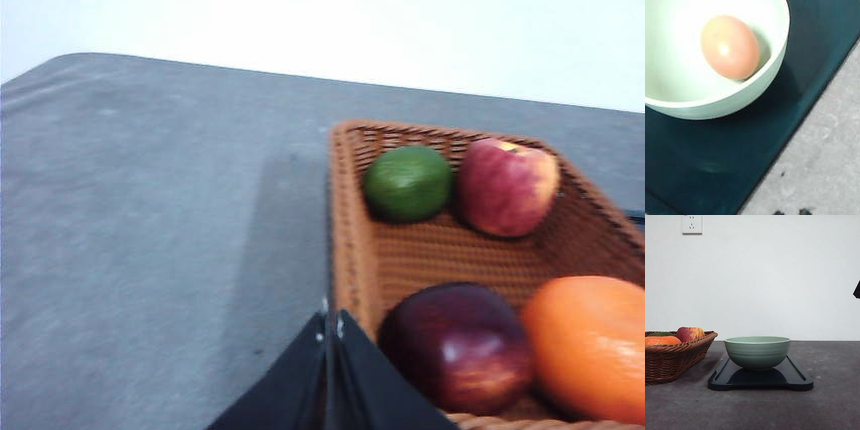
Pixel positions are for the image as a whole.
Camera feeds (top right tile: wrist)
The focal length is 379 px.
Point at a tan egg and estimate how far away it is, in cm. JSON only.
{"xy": [731, 45], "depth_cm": 28.1}
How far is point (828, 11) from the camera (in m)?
0.343
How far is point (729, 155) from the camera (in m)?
0.288
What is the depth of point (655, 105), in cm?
24.8
